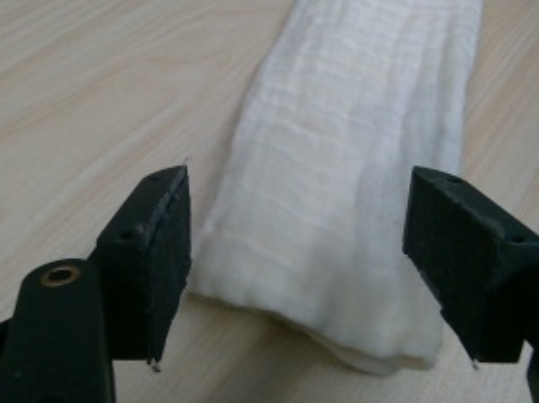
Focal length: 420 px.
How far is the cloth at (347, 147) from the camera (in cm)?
14.9
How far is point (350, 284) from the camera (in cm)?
11.3
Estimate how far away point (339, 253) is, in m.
0.116
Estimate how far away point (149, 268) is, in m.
0.068
